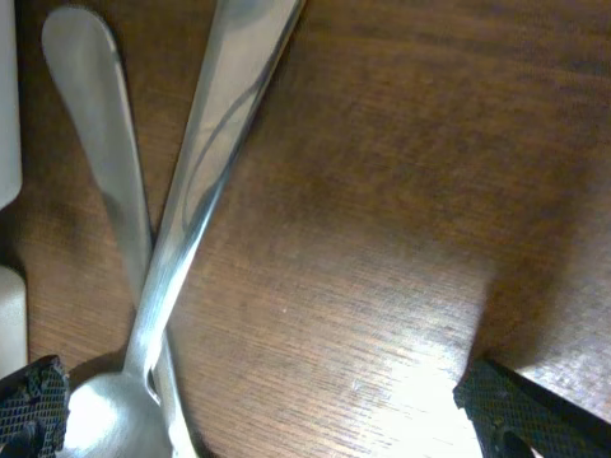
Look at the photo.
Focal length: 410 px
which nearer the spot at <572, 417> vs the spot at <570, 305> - The spot at <572, 417>.
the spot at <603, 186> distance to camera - 0.08 m.
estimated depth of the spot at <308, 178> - 0.09 m.
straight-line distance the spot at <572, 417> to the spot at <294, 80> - 0.08 m.
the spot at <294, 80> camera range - 0.09 m.
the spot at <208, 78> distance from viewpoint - 0.09 m.
